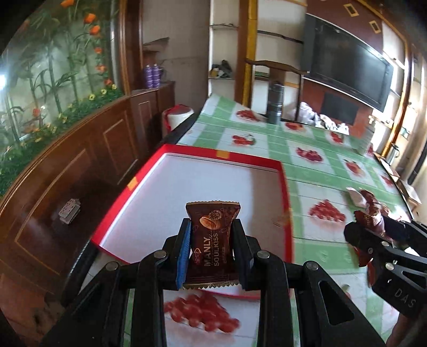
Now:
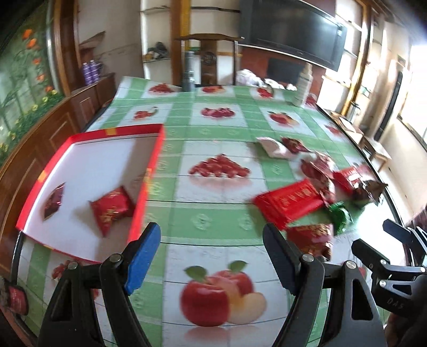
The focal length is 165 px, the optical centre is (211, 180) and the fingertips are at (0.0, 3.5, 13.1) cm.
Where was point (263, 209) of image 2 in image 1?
[357, 248]
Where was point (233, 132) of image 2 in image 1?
[327, 179]
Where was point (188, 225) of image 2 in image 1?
[315, 258]
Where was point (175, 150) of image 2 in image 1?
[291, 189]
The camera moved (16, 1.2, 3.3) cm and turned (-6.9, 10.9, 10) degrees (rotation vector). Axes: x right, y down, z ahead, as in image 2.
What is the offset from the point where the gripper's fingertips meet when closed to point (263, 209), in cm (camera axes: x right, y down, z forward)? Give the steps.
In image 1: (357, 248)
Lens distortion: too large to triangulate
Depth by eye ~ 20.6 cm
Right of the camera ~ 6.8 cm
Down from the camera ~ 3.8 cm
Offset = (right, down, depth) - fingertips = (6.8, 3.8, 20.6) - (0.0, 3.5, 13.1) = (6.8, 0.3, 7.5) cm
Would closing now pinch that exact spot? no
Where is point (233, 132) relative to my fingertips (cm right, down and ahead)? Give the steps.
In image 1: (327, 179)
Lens distortion: too large to triangulate
Depth by eye ~ 33.3 cm
Right of the camera ~ 4.6 cm
Down from the camera ~ -10.1 cm
Offset = (right, down, depth) - fingertips = (4.6, -10.1, 33.3) - (0.0, 3.5, 13.1) = (4.6, -13.6, 20.2) cm
Would closing now pinch that exact spot? no
